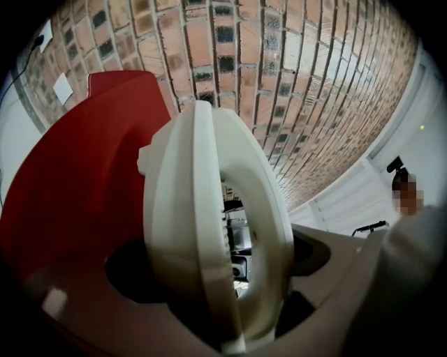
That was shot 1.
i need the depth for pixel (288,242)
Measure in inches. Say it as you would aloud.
Two inches.

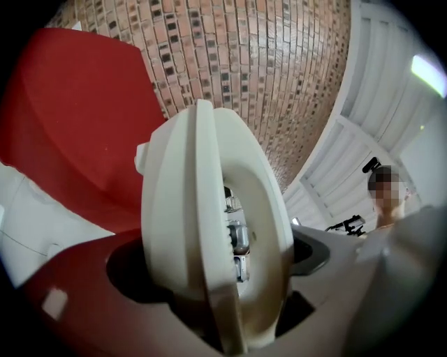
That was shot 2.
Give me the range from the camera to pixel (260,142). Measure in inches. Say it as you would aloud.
Thirty-one inches.

